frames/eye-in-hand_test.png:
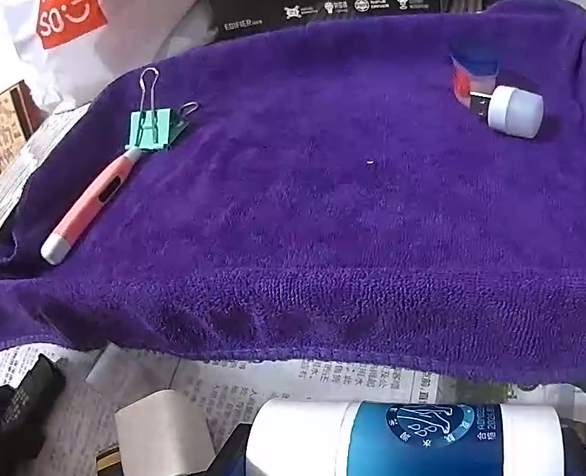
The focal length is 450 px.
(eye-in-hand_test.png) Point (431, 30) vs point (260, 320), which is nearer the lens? Closer: point (260, 320)
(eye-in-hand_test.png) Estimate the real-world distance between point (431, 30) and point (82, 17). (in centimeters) The distance is about 29.6 centimeters.
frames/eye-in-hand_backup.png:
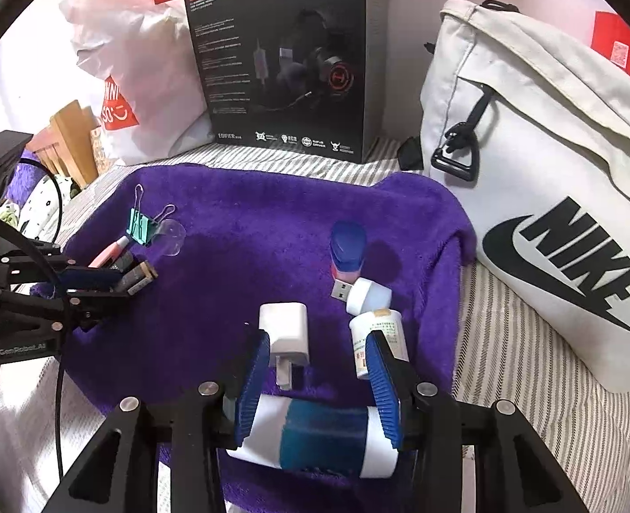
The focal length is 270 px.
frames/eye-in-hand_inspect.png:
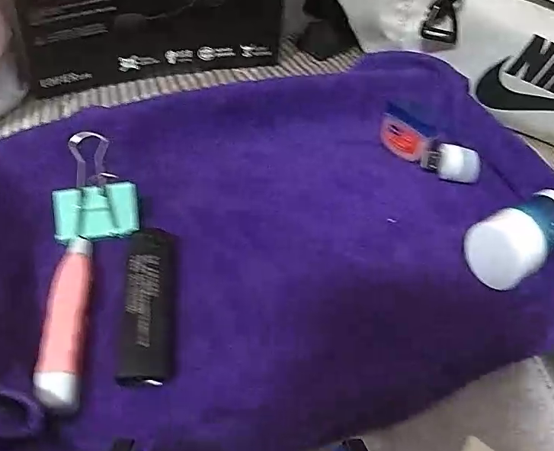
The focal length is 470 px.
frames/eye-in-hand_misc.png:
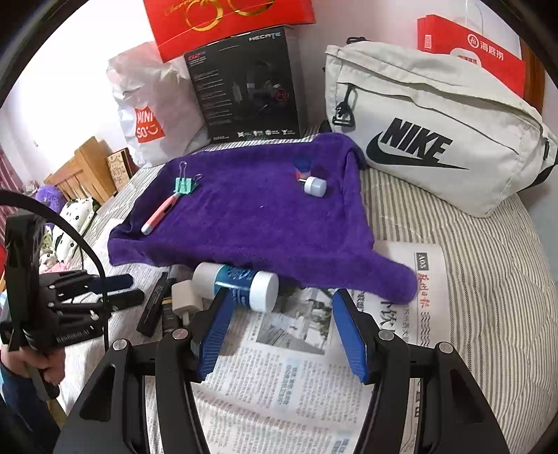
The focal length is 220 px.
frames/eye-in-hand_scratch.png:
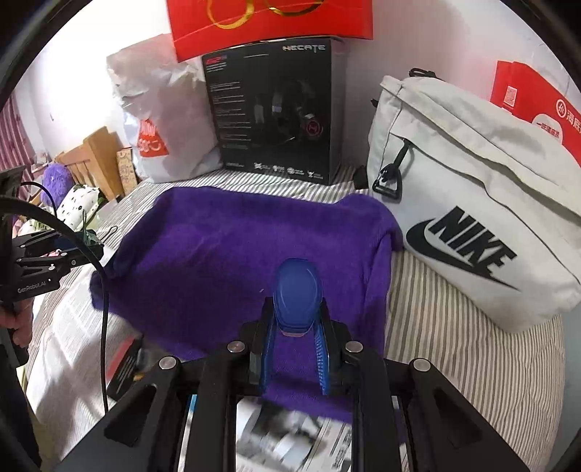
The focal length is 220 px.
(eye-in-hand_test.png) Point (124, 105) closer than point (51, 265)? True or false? False
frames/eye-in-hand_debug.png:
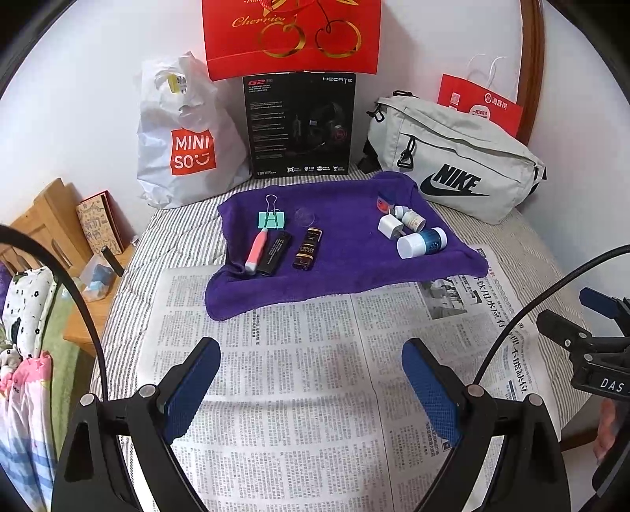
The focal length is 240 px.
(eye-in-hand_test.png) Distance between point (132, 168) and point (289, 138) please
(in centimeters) That's roughly 10.7 centimeters.
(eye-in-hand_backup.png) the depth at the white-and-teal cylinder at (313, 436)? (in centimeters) That's 9.3 centimeters.
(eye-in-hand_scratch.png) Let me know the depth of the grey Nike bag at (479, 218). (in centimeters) About 15.3 centimeters from the camera.
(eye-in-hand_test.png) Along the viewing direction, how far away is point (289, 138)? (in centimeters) The depth is 23.7 centimeters.
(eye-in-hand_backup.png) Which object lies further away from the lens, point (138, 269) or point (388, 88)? It would be point (388, 88).
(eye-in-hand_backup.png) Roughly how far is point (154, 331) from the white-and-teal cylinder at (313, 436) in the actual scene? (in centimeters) ~13.5 centimeters
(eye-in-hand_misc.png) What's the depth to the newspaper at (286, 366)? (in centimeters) Looks like 15.4 centimeters.
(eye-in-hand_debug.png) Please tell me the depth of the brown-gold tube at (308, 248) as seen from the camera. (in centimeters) 33.3 centimeters from the camera.
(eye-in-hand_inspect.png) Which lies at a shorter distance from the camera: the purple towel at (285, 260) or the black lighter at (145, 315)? The black lighter, by the look of it.
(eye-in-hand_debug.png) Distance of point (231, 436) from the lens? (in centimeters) Roughly 18.5 centimeters from the viewpoint.
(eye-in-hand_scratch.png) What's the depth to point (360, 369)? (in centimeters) Looks like 6.2 centimeters.
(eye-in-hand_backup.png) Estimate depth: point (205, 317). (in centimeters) Roughly 17.1 centimeters from the viewpoint.
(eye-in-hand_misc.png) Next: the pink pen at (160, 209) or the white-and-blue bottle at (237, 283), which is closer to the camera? The white-and-blue bottle is the nearer one.
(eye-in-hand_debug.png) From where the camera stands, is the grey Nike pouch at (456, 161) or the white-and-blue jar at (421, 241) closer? The white-and-blue jar, it seems.
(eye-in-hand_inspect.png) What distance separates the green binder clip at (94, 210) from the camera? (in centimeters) Maybe 22.5 centimeters.
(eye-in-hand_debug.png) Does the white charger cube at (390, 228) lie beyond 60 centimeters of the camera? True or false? False
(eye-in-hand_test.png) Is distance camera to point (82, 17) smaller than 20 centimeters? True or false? False
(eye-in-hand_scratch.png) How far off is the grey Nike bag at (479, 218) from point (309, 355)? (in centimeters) My estimate is 20.2 centimeters.
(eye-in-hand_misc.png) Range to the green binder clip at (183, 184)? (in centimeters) I'd estimate 32.4 centimeters.
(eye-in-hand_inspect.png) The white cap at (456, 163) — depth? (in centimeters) I'd say 27.9 centimeters.
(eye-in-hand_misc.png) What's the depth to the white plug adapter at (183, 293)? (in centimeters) Around 18.5 centimeters.
